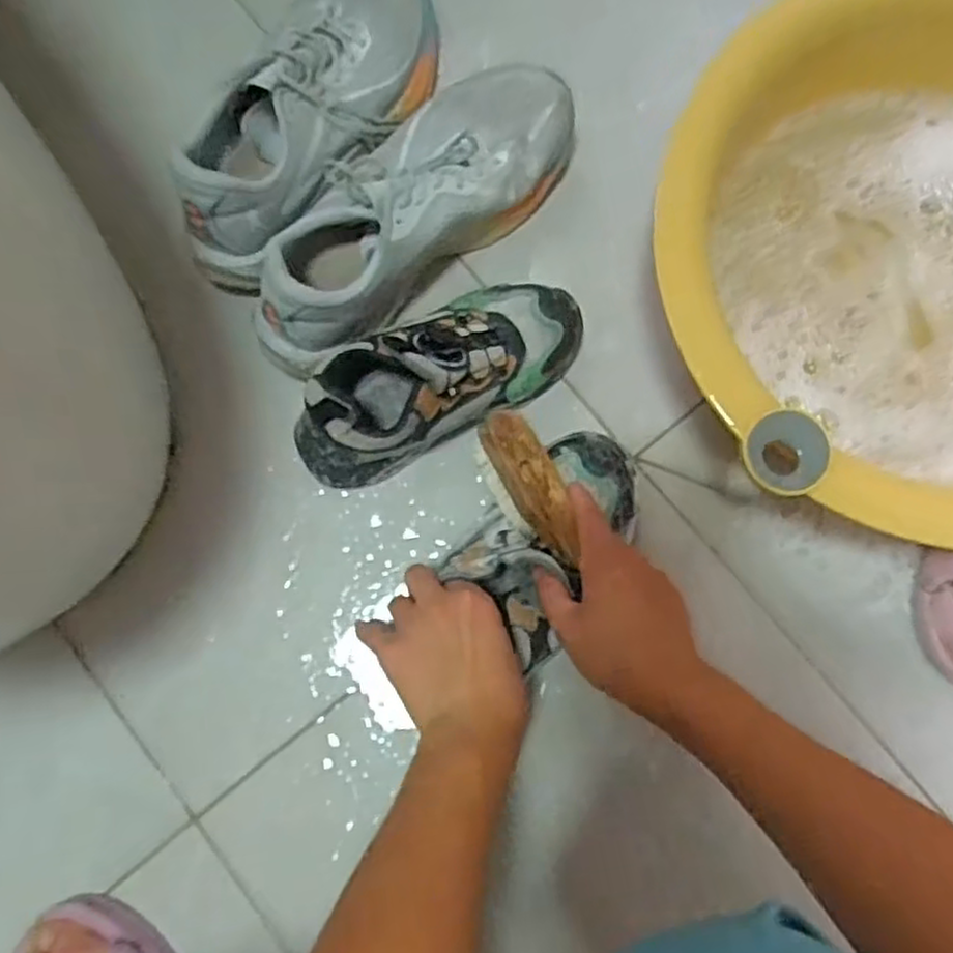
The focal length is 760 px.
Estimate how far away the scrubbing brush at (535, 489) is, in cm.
49.6
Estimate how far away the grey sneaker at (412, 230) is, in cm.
56.1
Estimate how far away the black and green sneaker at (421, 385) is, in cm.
54.2
